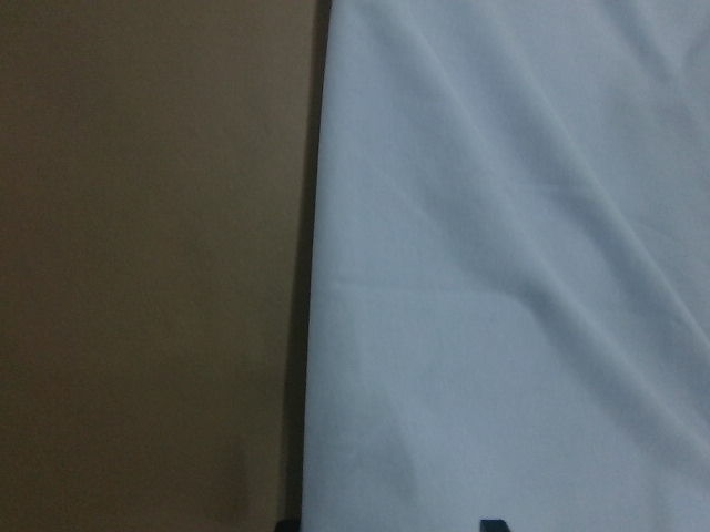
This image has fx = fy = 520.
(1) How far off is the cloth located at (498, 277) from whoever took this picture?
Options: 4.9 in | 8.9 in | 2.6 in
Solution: 8.9 in
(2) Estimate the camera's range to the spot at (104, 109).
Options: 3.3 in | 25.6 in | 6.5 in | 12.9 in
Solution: 6.5 in
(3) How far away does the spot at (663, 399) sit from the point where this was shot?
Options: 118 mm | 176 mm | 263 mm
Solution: 263 mm
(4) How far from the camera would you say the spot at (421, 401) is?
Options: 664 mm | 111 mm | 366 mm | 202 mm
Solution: 202 mm
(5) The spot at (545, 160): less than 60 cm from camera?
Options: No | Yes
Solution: Yes
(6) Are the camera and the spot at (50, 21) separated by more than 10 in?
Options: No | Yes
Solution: No
